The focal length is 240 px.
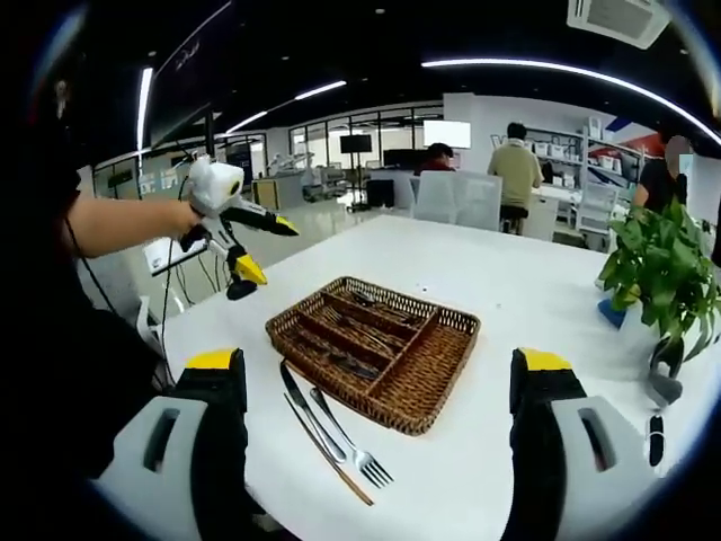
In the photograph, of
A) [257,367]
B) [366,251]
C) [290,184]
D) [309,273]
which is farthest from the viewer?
[290,184]

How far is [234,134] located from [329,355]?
22.755ft

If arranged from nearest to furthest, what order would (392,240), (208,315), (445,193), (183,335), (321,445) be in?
(321,445) < (183,335) < (208,315) < (392,240) < (445,193)

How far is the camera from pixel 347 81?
391.5 centimetres

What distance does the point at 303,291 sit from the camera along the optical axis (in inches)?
24.92

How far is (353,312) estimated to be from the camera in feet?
1.650

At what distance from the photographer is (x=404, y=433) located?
262 millimetres

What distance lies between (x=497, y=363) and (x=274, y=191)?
5.300 meters

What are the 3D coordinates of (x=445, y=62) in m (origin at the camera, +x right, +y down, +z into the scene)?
(1.168, -3.035, 2.819)

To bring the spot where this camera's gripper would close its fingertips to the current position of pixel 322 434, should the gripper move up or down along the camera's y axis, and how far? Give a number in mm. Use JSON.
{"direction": "down", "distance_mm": 211}

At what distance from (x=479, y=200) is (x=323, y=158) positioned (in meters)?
5.638

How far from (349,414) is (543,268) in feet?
2.419

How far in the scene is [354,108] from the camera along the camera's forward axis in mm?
5327

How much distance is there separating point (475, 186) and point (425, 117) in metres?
4.854

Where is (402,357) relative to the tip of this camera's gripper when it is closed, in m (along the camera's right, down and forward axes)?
(0.038, 0.120, 0.235)

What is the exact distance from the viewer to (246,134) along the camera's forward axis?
532.6 centimetres

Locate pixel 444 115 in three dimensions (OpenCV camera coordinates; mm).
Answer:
(1621, -3077, 4625)

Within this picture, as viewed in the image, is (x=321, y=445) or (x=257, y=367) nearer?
(x=321, y=445)

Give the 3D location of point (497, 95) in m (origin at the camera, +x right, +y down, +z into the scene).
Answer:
(2.636, -3.305, 3.752)

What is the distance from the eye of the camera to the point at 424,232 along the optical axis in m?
1.034

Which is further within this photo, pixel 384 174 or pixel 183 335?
pixel 384 174

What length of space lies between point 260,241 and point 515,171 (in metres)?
3.491

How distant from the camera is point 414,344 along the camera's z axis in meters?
0.392

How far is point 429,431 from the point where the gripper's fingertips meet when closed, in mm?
254

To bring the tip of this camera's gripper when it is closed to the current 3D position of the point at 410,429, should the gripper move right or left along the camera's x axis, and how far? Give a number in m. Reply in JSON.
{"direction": "right", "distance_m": 0.040}

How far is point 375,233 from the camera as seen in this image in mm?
1051

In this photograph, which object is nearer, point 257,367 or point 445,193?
point 257,367
